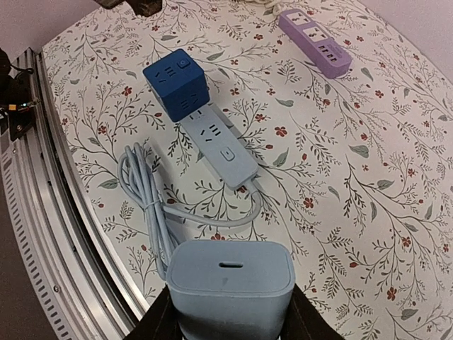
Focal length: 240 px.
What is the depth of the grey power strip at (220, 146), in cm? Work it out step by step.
True size ≈ 4.4 cm
Edge pixels: (205, 157), (234, 136)
Apparent size = √((234 - 205)² + (157 - 136)²) = 36 px
Depth = focal length × true size / apparent size = 240 × 4.4 / 36 = 29.3 cm
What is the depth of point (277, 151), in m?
0.318
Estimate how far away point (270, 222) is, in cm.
28.7
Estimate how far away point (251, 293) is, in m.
0.065
